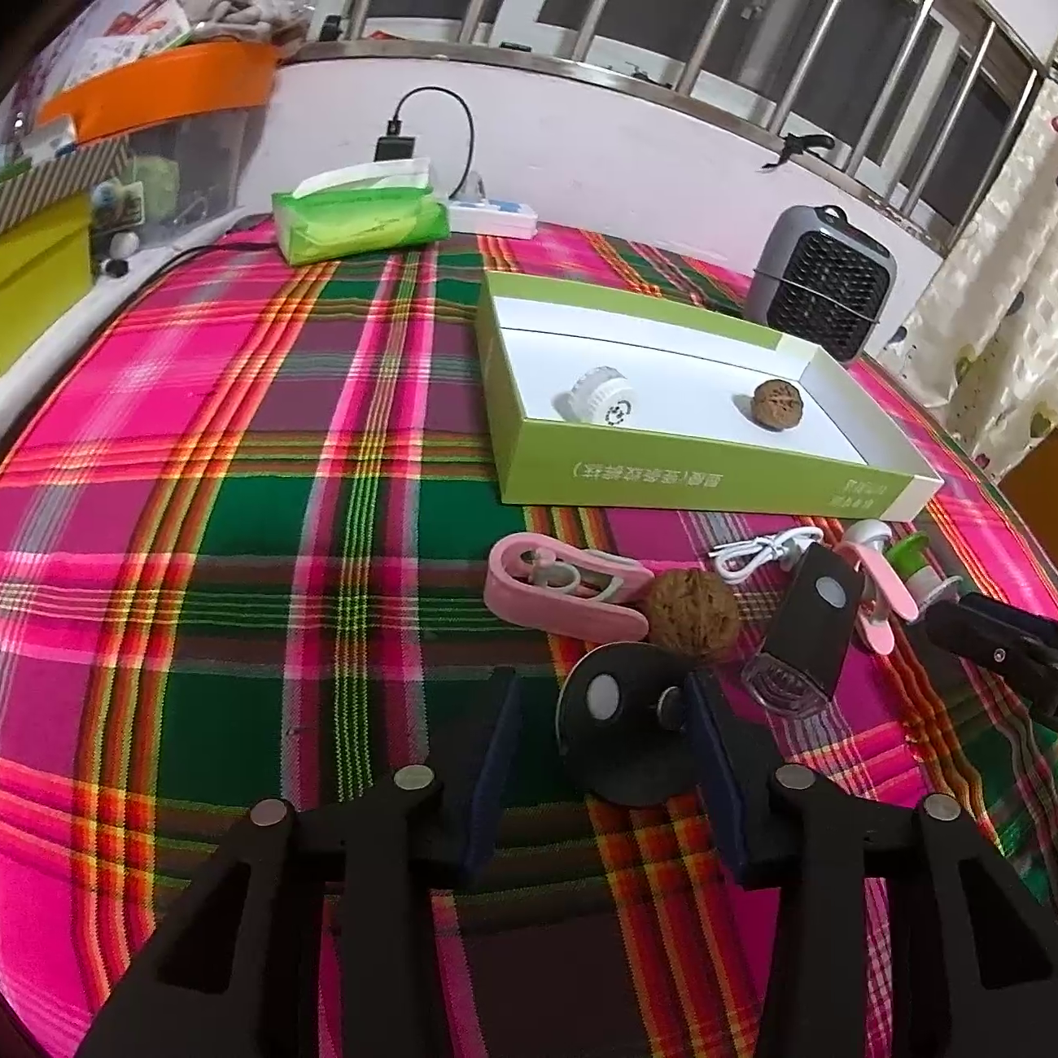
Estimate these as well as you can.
the green box lid at <685, 489> vs the black disc at <628, 733> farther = green box lid
estimated width of the pink clip at <559, 591> (cm) = 2.5
greater camera distance (the white roll at <600, 397>, the green tissue pack at <360, 216>) = green tissue pack
est. distance the white roll at <600, 397> to the pink clip at <559, 591> (cm) = 9.1
camera range to the power strip at <494, 216> (cm) = 39.2
